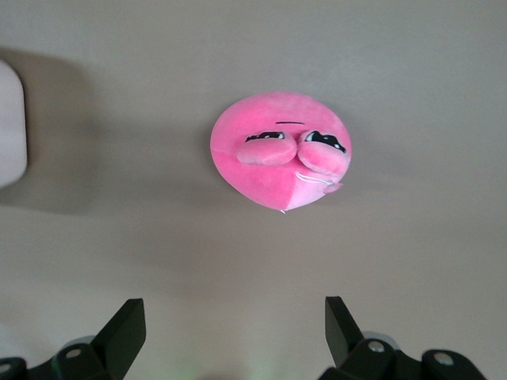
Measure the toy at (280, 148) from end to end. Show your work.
True size ≈ 17.0 cm
Opposite edges: (223, 177), (339, 120)
Size in the image = √((339 − 223)² + (177 − 120)²) = 129 px
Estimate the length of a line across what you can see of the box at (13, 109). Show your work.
True size ≈ 17.4 cm
Opposite edges: (13, 69), (13, 182)
Size in the image = 182 − 69 = 113 px
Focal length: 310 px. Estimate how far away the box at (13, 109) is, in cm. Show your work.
Depth = focal length × true size / size in the image = 310 × 17.4 / 113 = 47.7 cm
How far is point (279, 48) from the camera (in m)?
0.446
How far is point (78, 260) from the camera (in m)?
0.555
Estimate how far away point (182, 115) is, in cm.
47.8
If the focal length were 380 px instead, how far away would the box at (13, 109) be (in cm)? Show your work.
Depth = focal length × true size / size in the image = 380 × 17.4 / 113 = 58.5 cm
